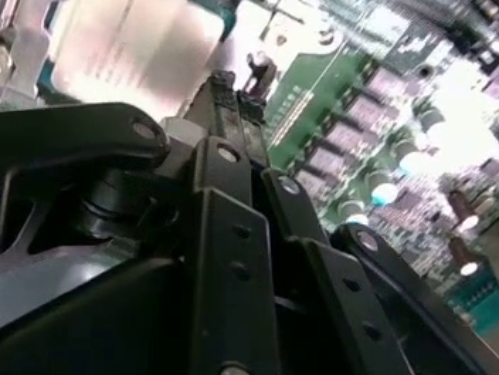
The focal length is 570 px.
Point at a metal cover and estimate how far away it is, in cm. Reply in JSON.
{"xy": [132, 43], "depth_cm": 15.7}
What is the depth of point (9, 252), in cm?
9.4
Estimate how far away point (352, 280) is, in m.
0.094
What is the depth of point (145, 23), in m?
0.154
